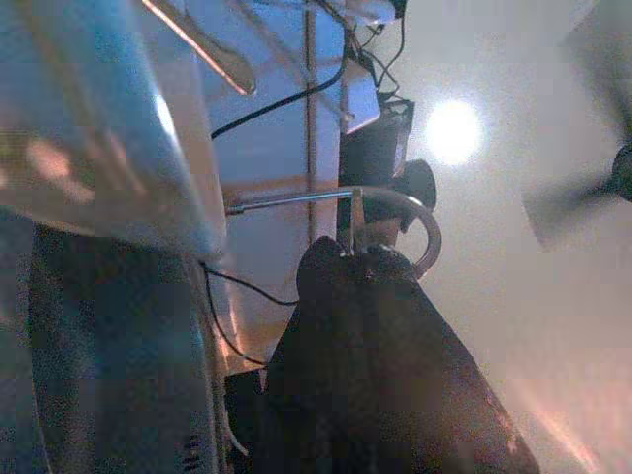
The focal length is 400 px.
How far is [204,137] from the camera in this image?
0.093m

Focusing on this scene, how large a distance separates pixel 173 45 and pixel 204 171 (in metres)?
0.029

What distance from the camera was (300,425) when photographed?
0.209ft

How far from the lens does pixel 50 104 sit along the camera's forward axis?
0.239 ft

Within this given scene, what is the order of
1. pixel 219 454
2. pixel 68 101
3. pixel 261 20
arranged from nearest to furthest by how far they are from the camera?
pixel 68 101
pixel 261 20
pixel 219 454

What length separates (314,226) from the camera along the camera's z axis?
636 mm

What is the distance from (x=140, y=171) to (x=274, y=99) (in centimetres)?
42.5

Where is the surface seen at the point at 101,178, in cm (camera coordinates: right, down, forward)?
(-4.1, -1.1, 7.4)

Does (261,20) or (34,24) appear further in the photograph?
(261,20)

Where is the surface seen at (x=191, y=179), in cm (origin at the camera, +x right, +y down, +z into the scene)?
(-2.7, -1.2, 8.2)

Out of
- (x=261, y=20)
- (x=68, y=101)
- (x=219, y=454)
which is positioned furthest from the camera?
(x=219, y=454)

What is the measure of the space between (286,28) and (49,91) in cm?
40.5

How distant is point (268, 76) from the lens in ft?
1.491

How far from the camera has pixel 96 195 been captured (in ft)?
0.250

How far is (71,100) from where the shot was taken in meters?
0.072

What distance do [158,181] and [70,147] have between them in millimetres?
16

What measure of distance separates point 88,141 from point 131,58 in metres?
0.017

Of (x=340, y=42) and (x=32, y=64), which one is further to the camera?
(x=340, y=42)

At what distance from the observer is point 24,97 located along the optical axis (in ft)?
0.242

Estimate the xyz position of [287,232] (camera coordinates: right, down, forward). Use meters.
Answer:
(-0.051, -0.009, 0.632)

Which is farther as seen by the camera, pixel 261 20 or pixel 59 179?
pixel 261 20

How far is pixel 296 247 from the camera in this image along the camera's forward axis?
2.156 ft

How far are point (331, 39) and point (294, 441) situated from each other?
1.499 feet
